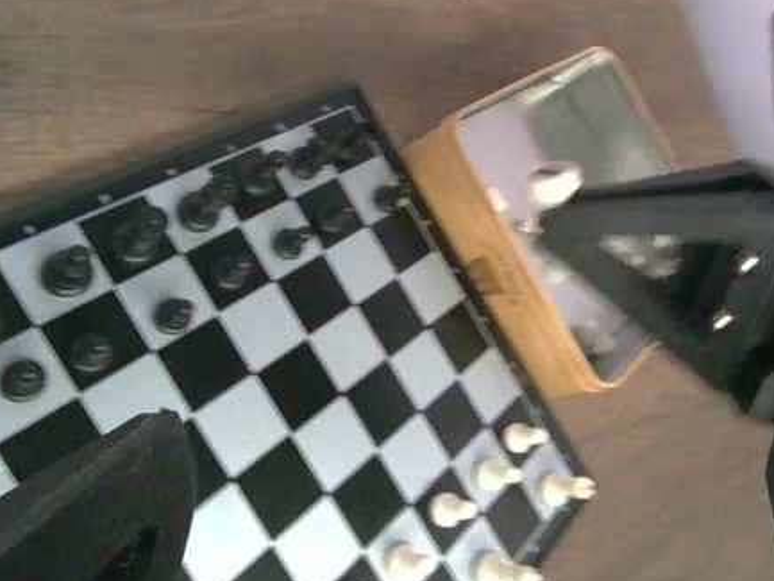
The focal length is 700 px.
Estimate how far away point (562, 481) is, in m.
0.392
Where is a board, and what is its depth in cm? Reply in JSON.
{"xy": [345, 385], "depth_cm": 34.2}
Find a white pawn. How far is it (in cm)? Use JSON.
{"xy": [519, 438], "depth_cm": 38.8}
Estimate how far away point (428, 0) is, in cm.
49.3
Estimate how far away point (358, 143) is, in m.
0.392
